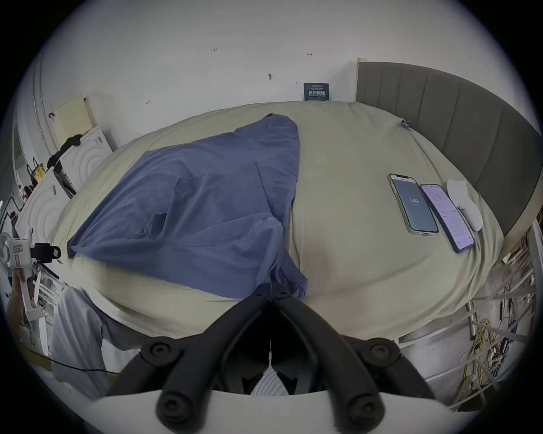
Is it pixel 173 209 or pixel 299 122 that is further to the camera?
pixel 299 122

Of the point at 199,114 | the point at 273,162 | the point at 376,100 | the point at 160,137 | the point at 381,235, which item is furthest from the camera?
the point at 199,114

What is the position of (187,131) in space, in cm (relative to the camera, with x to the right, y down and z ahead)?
(-39.8, -40.3, 61.8)

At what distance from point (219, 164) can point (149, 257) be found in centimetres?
23.4

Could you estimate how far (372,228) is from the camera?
20.4 cm

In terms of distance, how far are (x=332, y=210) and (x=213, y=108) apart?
1.19 meters

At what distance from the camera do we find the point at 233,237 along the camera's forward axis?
0.656 ft

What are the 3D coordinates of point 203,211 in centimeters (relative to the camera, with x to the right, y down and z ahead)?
(-10.7, -0.9, 23.6)

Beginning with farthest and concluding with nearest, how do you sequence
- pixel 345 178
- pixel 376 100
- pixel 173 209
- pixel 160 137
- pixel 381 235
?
1. pixel 160 137
2. pixel 376 100
3. pixel 345 178
4. pixel 173 209
5. pixel 381 235

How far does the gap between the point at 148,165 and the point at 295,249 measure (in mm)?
510

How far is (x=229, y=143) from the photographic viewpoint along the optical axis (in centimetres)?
38.5

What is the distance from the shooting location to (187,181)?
0.28 metres

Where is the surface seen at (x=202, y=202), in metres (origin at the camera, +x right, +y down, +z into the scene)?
(-0.114, -0.025, 0.246)

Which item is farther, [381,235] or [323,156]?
[323,156]

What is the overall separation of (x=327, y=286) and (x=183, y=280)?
0.18 metres

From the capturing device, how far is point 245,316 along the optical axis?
0.07 meters

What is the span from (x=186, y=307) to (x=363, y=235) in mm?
253

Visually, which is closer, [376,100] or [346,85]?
[376,100]

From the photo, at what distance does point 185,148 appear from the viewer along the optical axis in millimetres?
410

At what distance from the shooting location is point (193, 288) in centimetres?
17.3

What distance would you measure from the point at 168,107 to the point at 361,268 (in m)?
1.50

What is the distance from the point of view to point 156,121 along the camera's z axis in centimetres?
95.6

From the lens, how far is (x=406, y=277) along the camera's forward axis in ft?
0.49
